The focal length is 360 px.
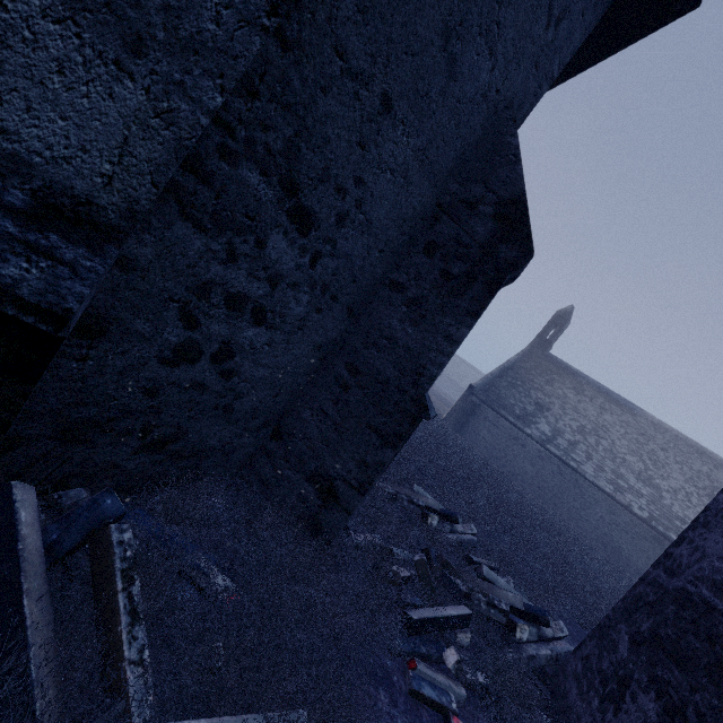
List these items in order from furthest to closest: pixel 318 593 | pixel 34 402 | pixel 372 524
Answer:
pixel 372 524
pixel 318 593
pixel 34 402

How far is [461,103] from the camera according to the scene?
3102mm

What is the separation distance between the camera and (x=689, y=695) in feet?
9.52

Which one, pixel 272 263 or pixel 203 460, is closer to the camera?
pixel 272 263

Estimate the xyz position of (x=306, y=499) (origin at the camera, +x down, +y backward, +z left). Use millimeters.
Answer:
(1516, -3959, 600)

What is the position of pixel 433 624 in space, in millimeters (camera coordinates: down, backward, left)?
(2997, -4125, -819)

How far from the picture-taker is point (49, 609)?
1905mm

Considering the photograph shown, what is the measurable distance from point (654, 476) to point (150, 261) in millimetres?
28064

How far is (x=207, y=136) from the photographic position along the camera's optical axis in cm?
191

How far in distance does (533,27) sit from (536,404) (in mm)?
24492

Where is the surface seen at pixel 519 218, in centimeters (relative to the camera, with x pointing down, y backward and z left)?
(-139, -352, -154)

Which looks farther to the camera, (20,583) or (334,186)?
(334,186)

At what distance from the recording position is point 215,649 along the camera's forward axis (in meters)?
2.32

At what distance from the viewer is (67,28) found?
0.84 m

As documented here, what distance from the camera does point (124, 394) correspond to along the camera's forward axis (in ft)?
8.12

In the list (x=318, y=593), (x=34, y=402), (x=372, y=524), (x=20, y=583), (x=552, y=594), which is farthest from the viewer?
(x=552, y=594)

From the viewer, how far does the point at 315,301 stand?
328 cm

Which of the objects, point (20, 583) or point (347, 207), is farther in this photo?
point (347, 207)

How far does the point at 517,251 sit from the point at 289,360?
2468 mm

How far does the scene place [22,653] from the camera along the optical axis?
66.1 inches

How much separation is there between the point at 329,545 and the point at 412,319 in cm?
257

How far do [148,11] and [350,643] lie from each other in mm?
4191

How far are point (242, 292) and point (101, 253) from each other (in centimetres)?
169
